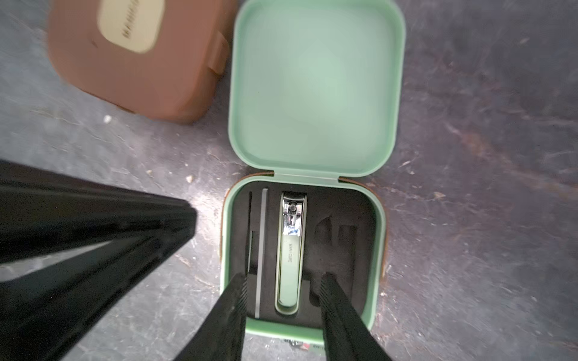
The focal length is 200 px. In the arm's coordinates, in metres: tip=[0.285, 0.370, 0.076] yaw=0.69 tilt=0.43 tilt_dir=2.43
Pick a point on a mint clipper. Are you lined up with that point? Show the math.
Mint clipper: pixel (290, 250)
Where the gripper would land: (291, 246)
Error right in the image ~ 0.000 m
Error up in the image ~ -0.003 m
Image right, in the arm's axes = (cos(yaw), sin(yaw)) = (cos(0.69), sin(0.69)) = (0.771, 0.637)
Image up, in the arm's axes = (-sin(yaw), cos(yaw)) = (-0.637, 0.771)
Move = error right * image right + error up * image up = 0.000 * (0.771, 0.637) + (-0.003) * (-0.637, 0.771) = (0.002, -0.002) m
Goal = tip + move = (0.285, 0.370) + (0.002, -0.002) = (0.287, 0.368) m
Length of the move = sqrt(0.002**2 + (-0.002)**2) = 0.003 m
Lined up (within 0.02 m)? 0.003 < 0.02, so yes
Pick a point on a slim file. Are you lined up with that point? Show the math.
Slim file: pixel (262, 250)
Where the gripper would land: (291, 246)
Error right in the image ~ -0.020 m
Error up in the image ~ -0.003 m
Image right, in the arm's axes = (cos(yaw), sin(yaw)) = (cos(0.69), sin(0.69)) = (0.771, 0.637)
Image up, in the arm's axes = (-sin(yaw), cos(yaw)) = (-0.637, 0.771)
Move = error right * image right + error up * image up = -0.020 * (0.771, 0.637) + (-0.003) * (-0.637, 0.771) = (-0.014, -0.015) m
Goal = tip + move = (0.285, 0.370) + (-0.014, -0.015) = (0.271, 0.355) m
Length of the move = sqrt((-0.014)**2 + (-0.015)**2) = 0.021 m
Lined up (within 0.02 m)? 0.021 >= 0.02, so no
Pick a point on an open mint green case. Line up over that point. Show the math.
Open mint green case: pixel (377, 250)
Where the gripper would land: (291, 246)
Error right in the image ~ 0.060 m
Error up in the image ~ 0.001 m
Image right, in the arm's axes = (cos(yaw), sin(yaw)) = (cos(0.69), sin(0.69)) = (0.771, 0.637)
Image up, in the arm's axes = (-sin(yaw), cos(yaw)) = (-0.637, 0.771)
Move = error right * image right + error up * image up = 0.060 * (0.771, 0.637) + 0.001 * (-0.637, 0.771) = (0.046, 0.039) m
Goal = tip + move = (0.285, 0.370) + (0.046, 0.039) = (0.331, 0.409) m
Length of the move = sqrt(0.046**2 + 0.039**2) = 0.060 m
Already lined up (within 0.02 m)? 0.060 >= 0.02, so no
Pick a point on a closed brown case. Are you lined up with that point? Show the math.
Closed brown case: pixel (141, 57)
Where the gripper would land: (291, 246)
Error right in the image ~ -0.092 m
Error up in the image ~ 0.118 m
Image right, in the arm's axes = (cos(yaw), sin(yaw)) = (cos(0.69), sin(0.69)) = (0.771, 0.637)
Image up, in the arm's axes = (-sin(yaw), cos(yaw)) = (-0.637, 0.771)
Move = error right * image right + error up * image up = -0.092 * (0.771, 0.637) + 0.118 * (-0.637, 0.771) = (-0.146, 0.032) m
Goal = tip + move = (0.285, 0.370) + (-0.146, 0.032) = (0.139, 0.402) m
Length of the move = sqrt((-0.146)**2 + 0.032**2) = 0.149 m
Lined up (within 0.02 m)? 0.149 >= 0.02, so no
